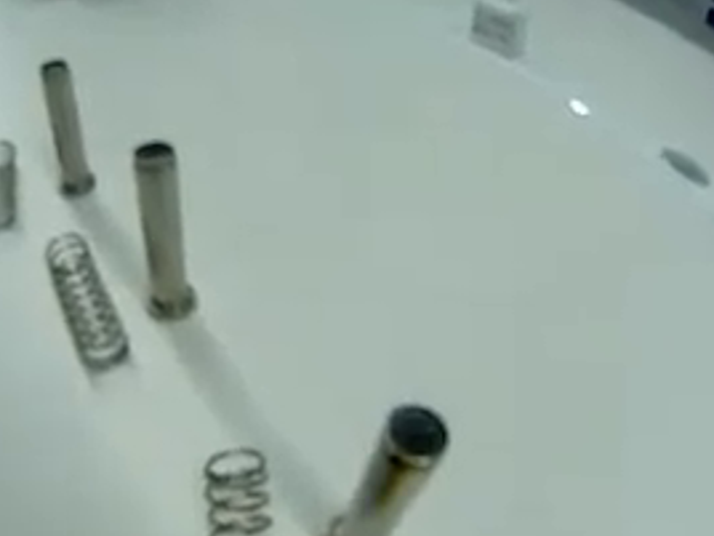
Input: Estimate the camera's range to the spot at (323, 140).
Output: The depth is 26.5 centimetres.
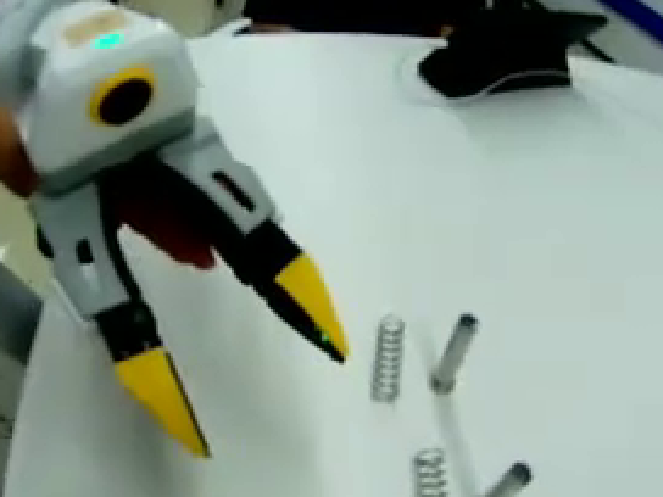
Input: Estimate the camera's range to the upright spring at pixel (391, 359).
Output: The depth is 29.0 centimetres.
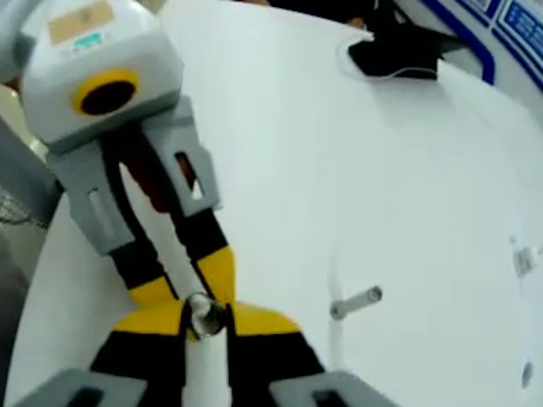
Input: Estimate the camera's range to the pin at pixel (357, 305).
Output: The depth is 20.7 centimetres.
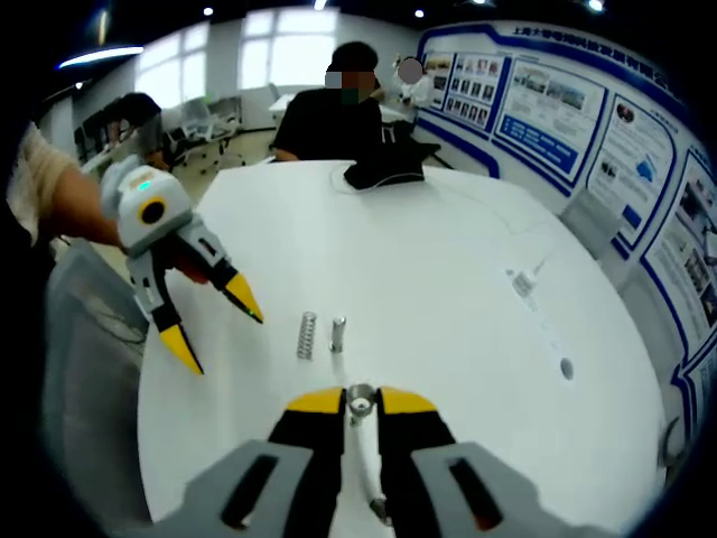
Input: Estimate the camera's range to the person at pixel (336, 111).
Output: The depth is 84.1 centimetres.
